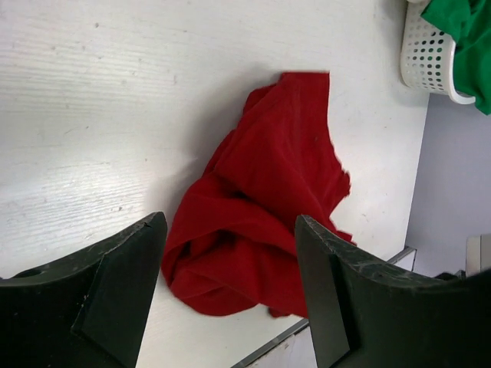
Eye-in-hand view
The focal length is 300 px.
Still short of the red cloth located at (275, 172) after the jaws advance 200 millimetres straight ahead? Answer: nope
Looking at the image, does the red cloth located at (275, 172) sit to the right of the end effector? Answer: yep
